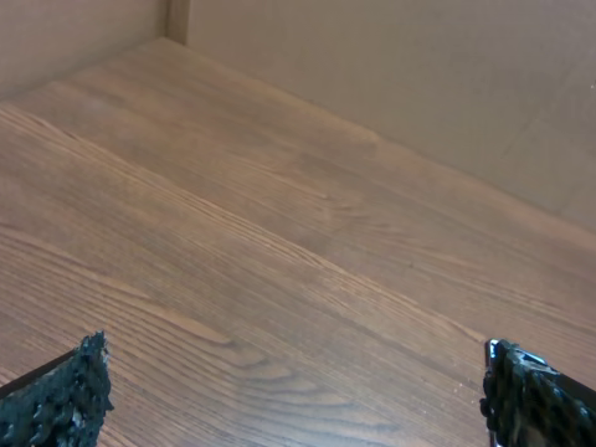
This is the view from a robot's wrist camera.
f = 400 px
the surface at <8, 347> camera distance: 14 inches.
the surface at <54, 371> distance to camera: 3 inches.
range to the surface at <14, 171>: 19 inches.
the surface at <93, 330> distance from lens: 15 inches.
